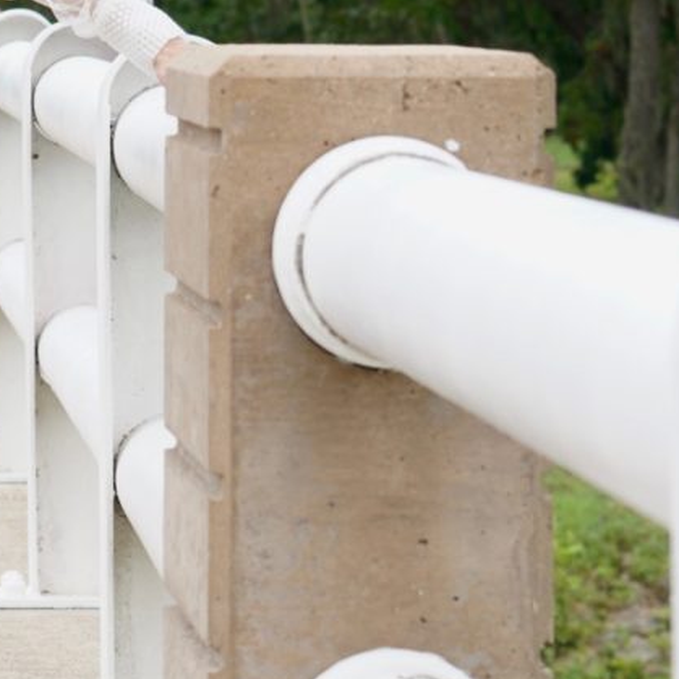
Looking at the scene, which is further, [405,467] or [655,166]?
[655,166]

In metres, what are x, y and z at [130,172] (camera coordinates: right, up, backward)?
(-0.27, 0.21, -3.66)

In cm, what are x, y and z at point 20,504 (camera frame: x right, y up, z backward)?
(-78, -40, -695)

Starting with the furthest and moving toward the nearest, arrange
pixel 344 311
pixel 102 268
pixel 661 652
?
pixel 661 652
pixel 102 268
pixel 344 311

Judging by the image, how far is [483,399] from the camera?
1.55m

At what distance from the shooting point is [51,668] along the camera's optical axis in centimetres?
526

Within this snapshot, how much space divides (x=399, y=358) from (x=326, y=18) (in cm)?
3926

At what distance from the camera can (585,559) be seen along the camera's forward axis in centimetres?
1428

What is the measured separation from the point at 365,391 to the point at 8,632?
11.1 feet

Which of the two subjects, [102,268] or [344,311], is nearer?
[344,311]

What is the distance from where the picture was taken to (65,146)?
467 centimetres

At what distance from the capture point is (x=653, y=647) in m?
13.6

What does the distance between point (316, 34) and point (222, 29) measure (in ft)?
4.39

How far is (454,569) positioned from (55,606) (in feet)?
11.6

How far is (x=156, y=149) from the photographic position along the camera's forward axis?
11.2 feet

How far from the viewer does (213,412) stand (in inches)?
88.7

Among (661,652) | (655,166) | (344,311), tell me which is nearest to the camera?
(344,311)

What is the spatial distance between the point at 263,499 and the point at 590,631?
11.5 metres

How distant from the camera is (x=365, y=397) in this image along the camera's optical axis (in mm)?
2261

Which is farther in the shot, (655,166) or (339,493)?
(655,166)

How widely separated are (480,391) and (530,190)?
0.46 feet

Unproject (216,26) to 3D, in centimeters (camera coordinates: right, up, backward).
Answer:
(-175, 445, -4055)

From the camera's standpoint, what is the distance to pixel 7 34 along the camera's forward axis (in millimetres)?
7191
